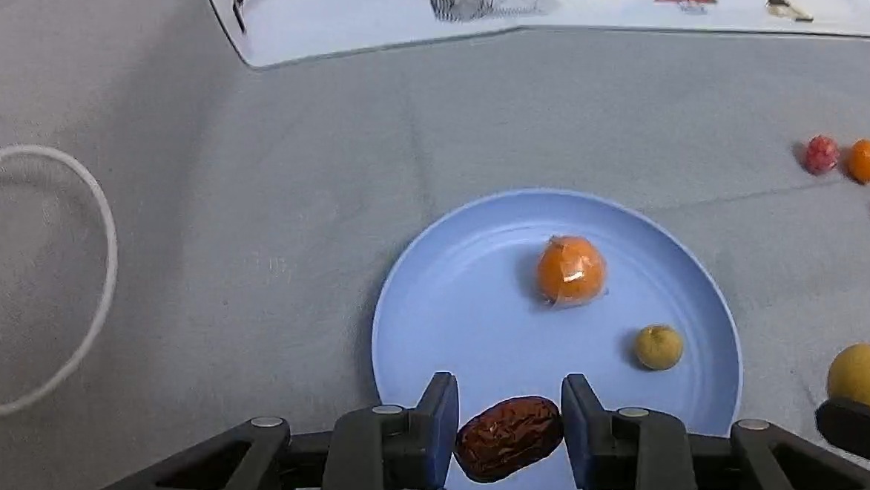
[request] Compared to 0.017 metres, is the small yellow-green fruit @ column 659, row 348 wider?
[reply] Yes.
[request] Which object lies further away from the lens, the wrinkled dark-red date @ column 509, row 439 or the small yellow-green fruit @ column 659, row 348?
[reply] small yellow-green fruit
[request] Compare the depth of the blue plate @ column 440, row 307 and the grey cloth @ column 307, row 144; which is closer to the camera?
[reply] blue plate
